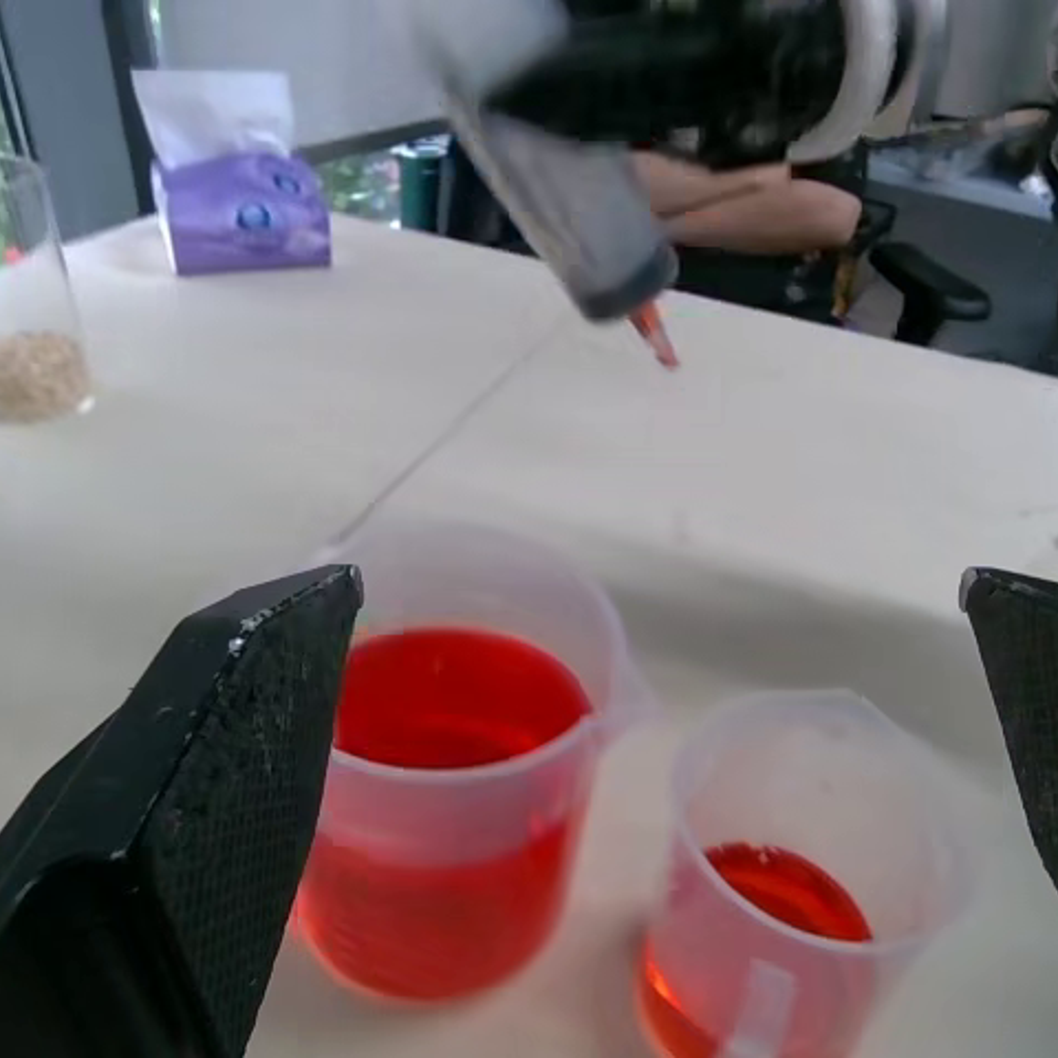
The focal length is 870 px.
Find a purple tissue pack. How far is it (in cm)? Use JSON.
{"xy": [243, 210], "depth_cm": 63.6}
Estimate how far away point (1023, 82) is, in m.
0.258
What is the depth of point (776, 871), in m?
0.246
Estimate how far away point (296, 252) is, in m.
0.672
